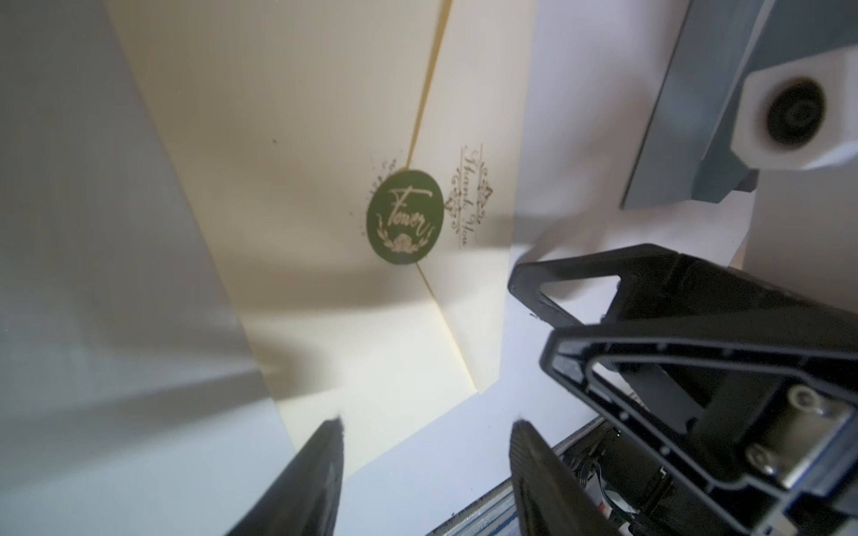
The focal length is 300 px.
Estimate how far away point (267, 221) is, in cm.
8.0
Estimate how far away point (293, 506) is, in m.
0.063
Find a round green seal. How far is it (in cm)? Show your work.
Location: (403, 217)
Edges: (394, 264), (415, 170)
Apparent span = √((415 − 394)² + (264 − 170)²) = 96 px
Real span ≈ 3.1 cm
Depth = focal length × real span ÷ apparent span = 300 × 3.1 ÷ 96 = 9.7 cm
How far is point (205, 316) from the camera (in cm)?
8.1
